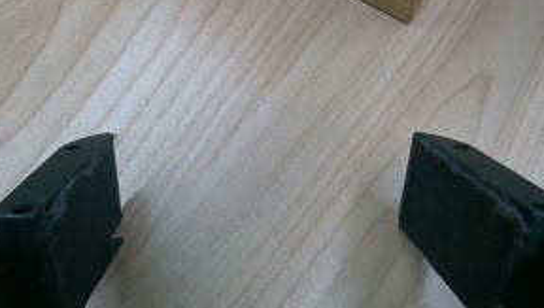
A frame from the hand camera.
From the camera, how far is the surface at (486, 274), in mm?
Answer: about 69 millimetres
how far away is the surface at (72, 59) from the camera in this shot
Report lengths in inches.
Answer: about 4.7 inches
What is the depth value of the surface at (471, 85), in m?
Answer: about 0.127 metres
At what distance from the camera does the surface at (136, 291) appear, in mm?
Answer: about 91 millimetres
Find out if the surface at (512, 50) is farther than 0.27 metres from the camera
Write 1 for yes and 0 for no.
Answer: 0
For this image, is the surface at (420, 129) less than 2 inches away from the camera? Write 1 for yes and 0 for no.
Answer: 0
